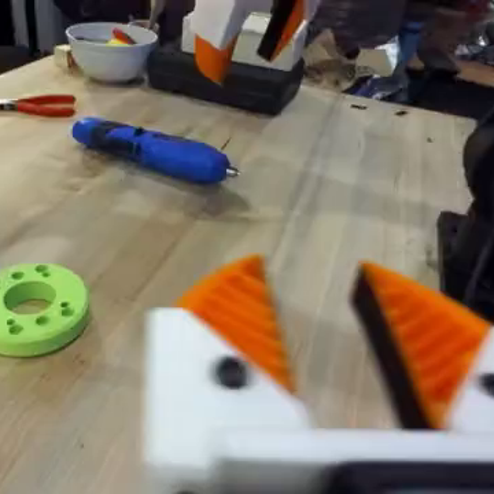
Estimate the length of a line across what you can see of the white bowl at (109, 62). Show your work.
Real size ≈ 12.3 cm
Edges: (72, 52), (148, 52)
Size in the image = 148 - 72 = 76 px
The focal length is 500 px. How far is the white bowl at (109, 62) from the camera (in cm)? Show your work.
Distance from the camera = focal length * real size / size in the image = 500 * 12.3 / 76 = 80.9 cm
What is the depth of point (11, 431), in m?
0.311
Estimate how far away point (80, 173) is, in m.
0.586
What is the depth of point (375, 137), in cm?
76.0
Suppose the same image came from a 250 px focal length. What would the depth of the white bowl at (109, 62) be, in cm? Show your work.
Distance from the camera = focal length * real size / size in the image = 250 * 12.3 / 76 = 40.5 cm
